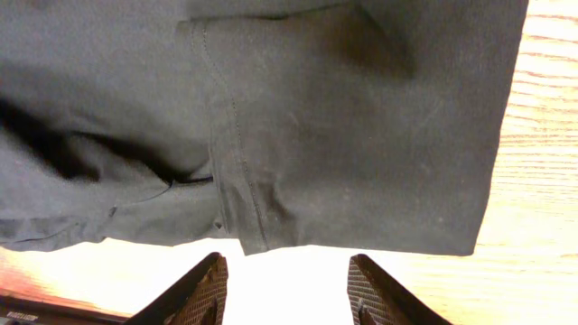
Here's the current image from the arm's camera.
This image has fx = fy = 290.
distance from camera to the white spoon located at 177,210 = White spoon not found.
